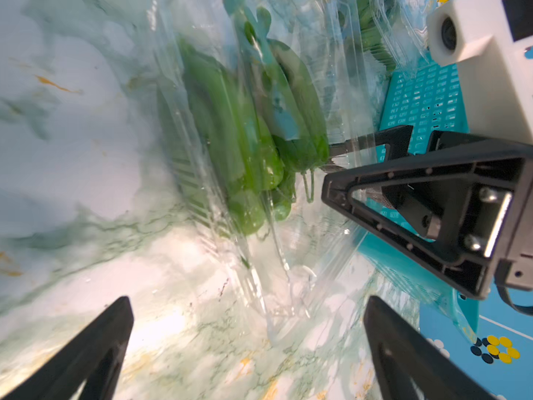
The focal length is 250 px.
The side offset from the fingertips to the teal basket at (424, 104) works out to 22.9 cm right.
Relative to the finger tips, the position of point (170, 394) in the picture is lower.
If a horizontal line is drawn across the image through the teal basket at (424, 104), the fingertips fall below it.
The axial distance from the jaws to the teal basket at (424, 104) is 25.2 cm.
